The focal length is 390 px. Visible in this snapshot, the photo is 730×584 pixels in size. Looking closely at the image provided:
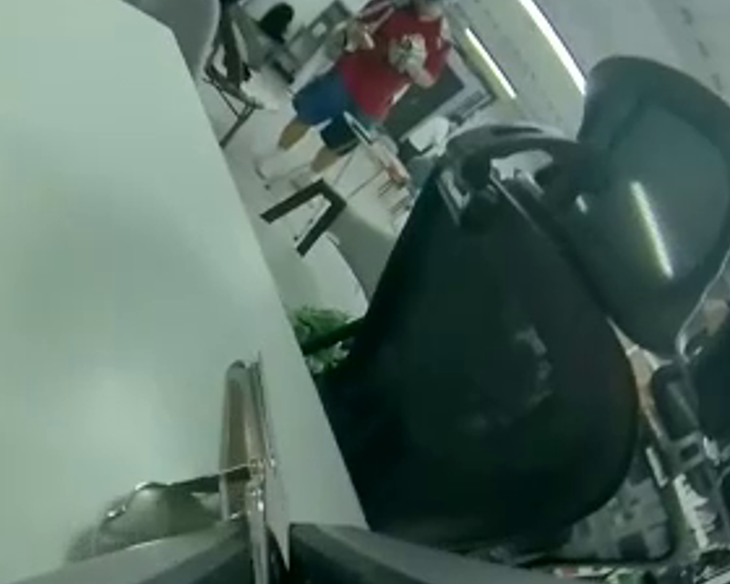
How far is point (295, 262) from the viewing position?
101.9 centimetres

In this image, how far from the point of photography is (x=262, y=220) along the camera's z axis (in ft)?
3.260

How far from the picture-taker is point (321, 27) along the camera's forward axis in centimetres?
480.4

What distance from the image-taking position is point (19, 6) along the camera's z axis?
0.178 meters

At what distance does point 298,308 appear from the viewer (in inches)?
34.40

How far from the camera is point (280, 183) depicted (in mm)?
2445
